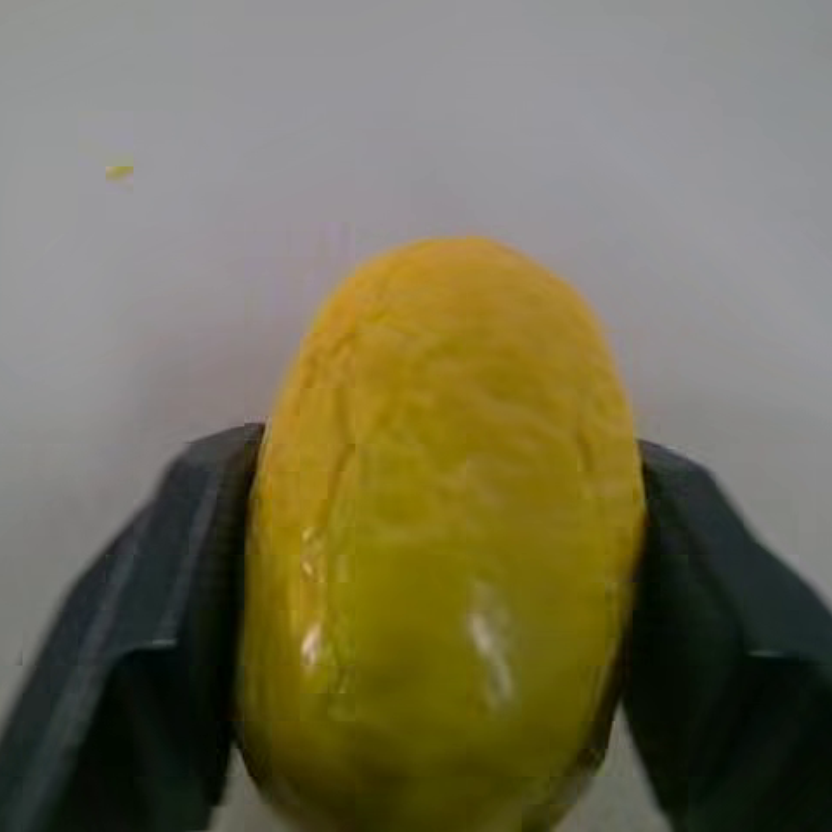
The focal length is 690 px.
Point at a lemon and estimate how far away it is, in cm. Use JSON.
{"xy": [446, 524], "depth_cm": 6.0}
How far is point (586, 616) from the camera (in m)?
0.062
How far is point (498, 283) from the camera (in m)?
0.076
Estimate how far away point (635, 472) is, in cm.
7.1
